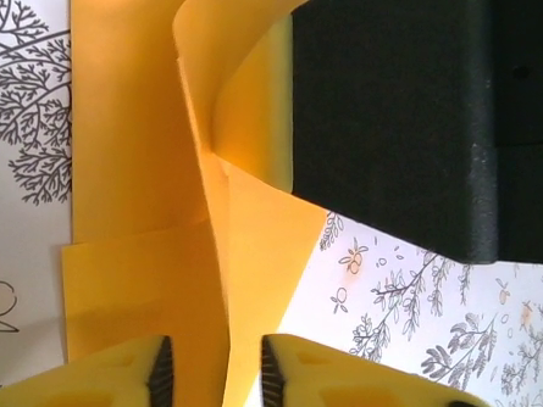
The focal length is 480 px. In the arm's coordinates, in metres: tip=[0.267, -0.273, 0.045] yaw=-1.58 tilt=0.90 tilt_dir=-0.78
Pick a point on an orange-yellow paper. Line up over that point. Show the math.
Orange-yellow paper: at (188, 250)
Where the gripper would land: (135, 335)
Gap right in the image ~ 0.016 m
Gap up in the image ~ 0.020 m
Image right, in the arm's axes = (cos(yaw), sin(yaw)) = (cos(-1.58), sin(-1.58)) = (-0.009, -1.000)
Image up, in the arm's axes = (-sin(yaw), cos(yaw)) = (1.000, -0.009)
Move = gap right * image right + gap up * image up = 0.016 * (-0.009, -1.000) + 0.020 * (1.000, -0.009) = (0.020, -0.016) m
Target = tip + move = (0.267, -0.273) + (0.020, -0.016) = (0.287, -0.289) m
Distance to move = sqrt(0.020**2 + (-0.016)**2) = 0.026 m
Lined up before moving (within 0.02 m)? 0.026 >= 0.02, so no
